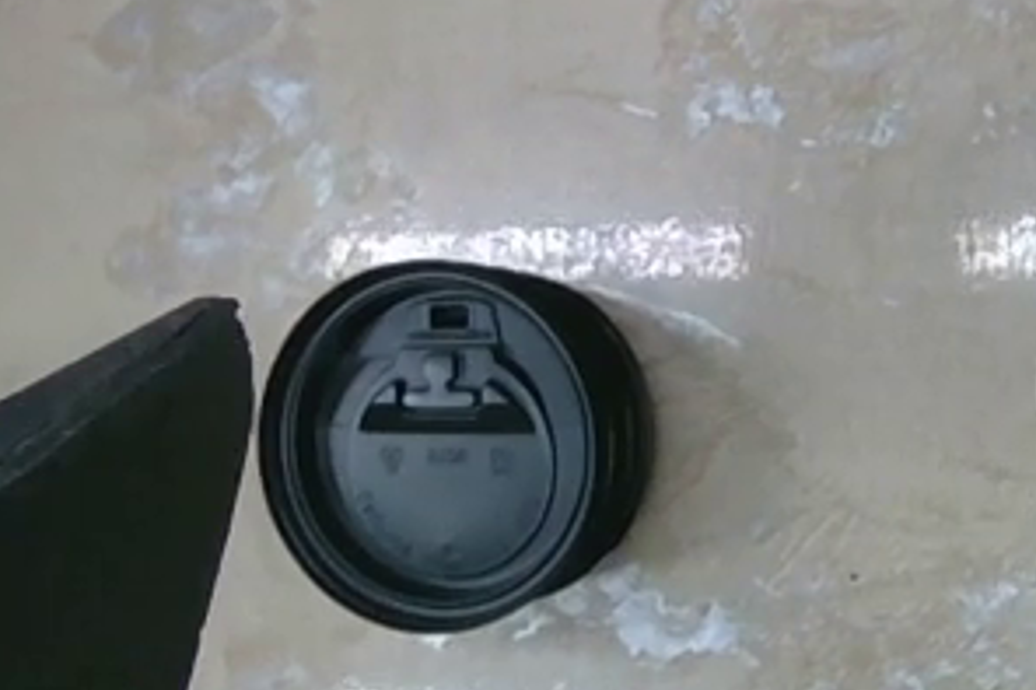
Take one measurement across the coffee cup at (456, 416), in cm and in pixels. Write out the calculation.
True size: about 9.1 cm
Edges: (456, 264), (456, 628)
Apparent size = 628 - 264 = 364 px
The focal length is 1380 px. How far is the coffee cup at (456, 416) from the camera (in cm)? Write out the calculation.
Distance from the camera = focal length * true size / apparent size = 1380 * 9.1 / 364 = 34.5 cm
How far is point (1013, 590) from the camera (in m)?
0.347
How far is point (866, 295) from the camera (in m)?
0.376
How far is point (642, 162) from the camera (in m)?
0.409
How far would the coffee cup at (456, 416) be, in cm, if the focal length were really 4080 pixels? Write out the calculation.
Distance from the camera = focal length * true size / apparent size = 4080 * 9.1 / 364 = 102.0 cm
